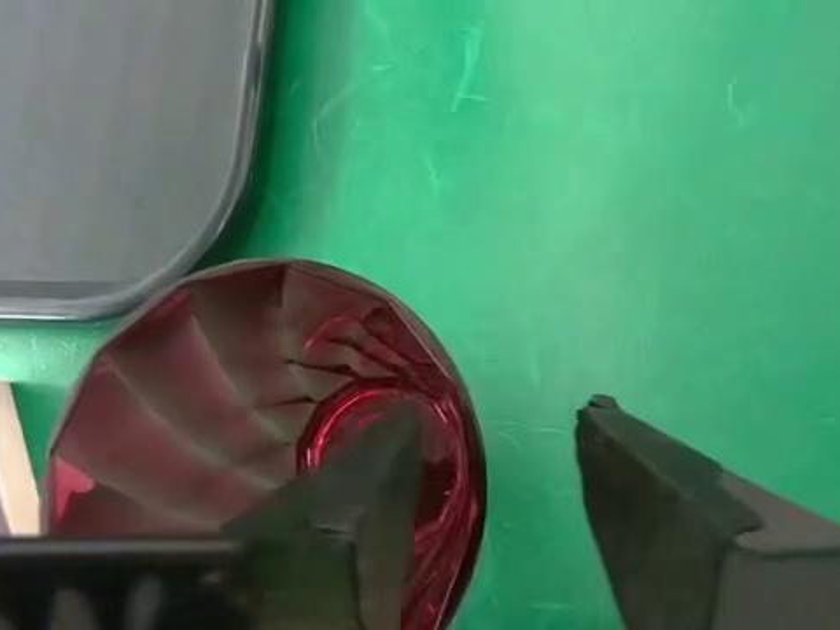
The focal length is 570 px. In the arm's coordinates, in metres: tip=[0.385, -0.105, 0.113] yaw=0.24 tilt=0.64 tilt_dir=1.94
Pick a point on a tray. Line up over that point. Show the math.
Tray: at (70, 105)
Going straight down, the gripper lands at: (503, 448)
Offset right in the picture ≈ -0.179 m
Offset up in the picture ≈ 0.145 m
Picture right, in the arm's axes = (cos(yaw), sin(yaw)) = (cos(0.24), sin(0.24)) = (0.971, 0.238)
Picture up, in the arm's axes = (-sin(yaw), cos(yaw)) = (-0.238, 0.971)
Move = offset right × picture right + offset up × picture up = -0.179 × (0.971, 0.238) + 0.145 × (-0.238, 0.971) = (-0.208, 0.098) m
Goal = tip + move = (0.385, -0.105) + (-0.208, 0.098) = (0.177, -0.007) m
Distance to move = √((-0.208)² + 0.098²) = 0.230 m
Lined up already (within 0.02 m)? 0.230 ≥ 0.02, so no
